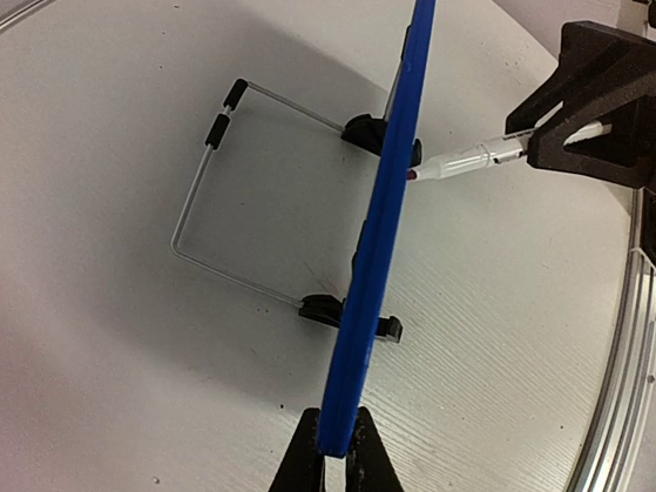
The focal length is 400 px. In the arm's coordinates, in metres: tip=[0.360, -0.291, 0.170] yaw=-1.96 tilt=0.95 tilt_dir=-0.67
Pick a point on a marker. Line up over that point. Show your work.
Marker: at (494, 152)
Going straight down, the gripper lands at: (247, 405)
Offset right in the image ≈ 0.057 m
Offset up in the image ≈ 0.089 m
Image right, in the arm's axes = (cos(yaw), sin(yaw)) = (cos(-1.96), sin(-1.96)) = (-0.379, -0.925)
Image up, in the arm's axes = (-sin(yaw), cos(yaw)) = (0.925, -0.379)
Move = offset right × image right + offset up × image up = 0.057 × (-0.379, -0.925) + 0.089 × (0.925, -0.379) = (0.061, -0.086) m
New position = tip + move = (0.360, -0.291) + (0.061, -0.086) = (0.421, -0.377) m
Length of the move = √(0.061² + (-0.086)²) = 0.105 m
Lined up already (within 0.02 m)? 0.105 ≥ 0.02, so no
